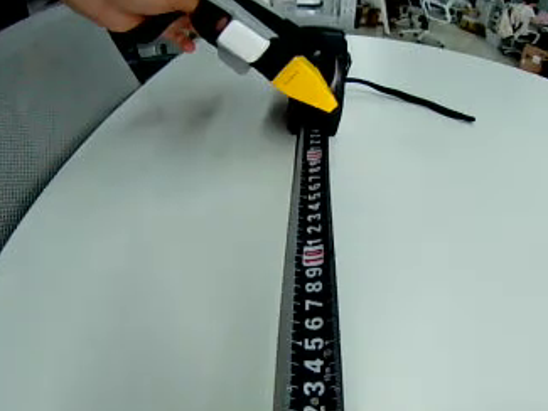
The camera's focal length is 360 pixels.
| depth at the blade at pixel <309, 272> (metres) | 0.170 |
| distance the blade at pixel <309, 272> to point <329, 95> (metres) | 0.139 |
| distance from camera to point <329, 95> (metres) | 0.249 |
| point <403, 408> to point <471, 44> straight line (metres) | 5.120 |
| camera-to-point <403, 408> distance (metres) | 0.124 |
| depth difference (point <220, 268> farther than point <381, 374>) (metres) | 0.051 |
